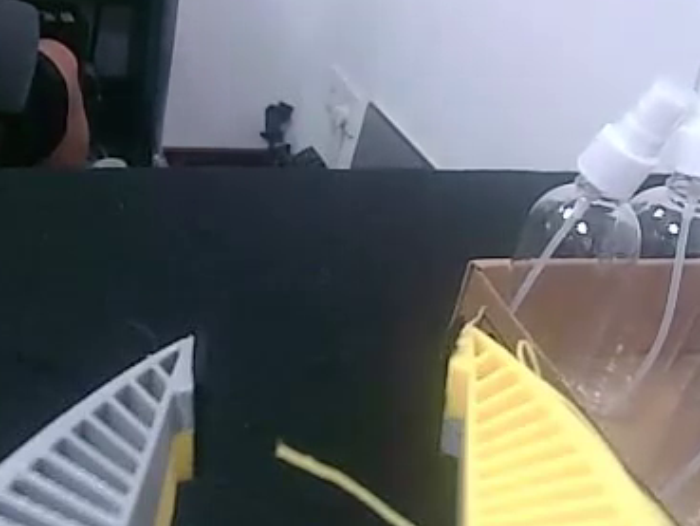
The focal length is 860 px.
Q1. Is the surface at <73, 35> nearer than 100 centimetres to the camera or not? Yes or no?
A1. no

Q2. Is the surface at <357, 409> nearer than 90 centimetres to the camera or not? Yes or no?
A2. yes

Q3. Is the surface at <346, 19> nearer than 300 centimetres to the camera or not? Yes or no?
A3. yes

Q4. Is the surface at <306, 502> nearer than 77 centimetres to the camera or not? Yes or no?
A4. yes

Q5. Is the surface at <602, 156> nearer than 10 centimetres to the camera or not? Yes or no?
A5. no

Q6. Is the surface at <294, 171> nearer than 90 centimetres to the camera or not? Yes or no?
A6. yes

